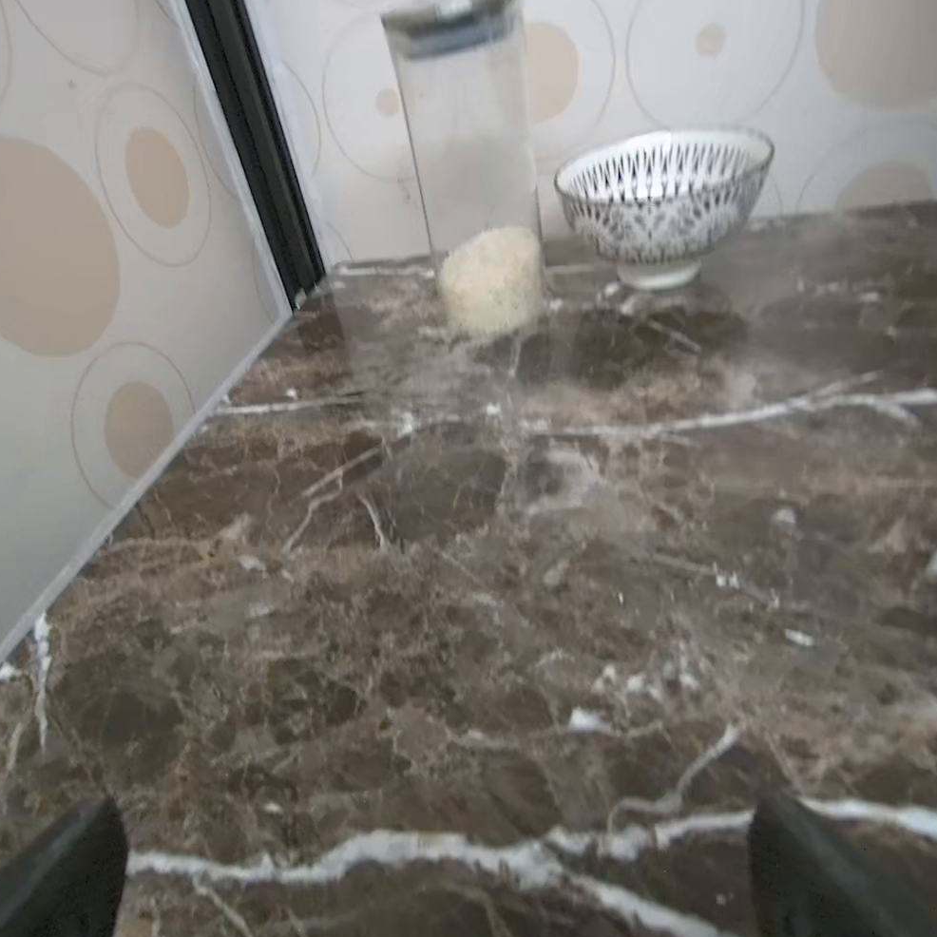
(1) How far forward, along the gripper's axis, is the white patterned bowl at x=635, y=219 from the tips of the jaws? Reply in plain English.
Solution: Estimated 28.0 cm.
(2) Shift needed to aim at the white patterned bowl at x=635, y=219, excluding any forward motion? Reply in plain English.
Solution: Slide 10.2 cm right and 4.8 cm up.
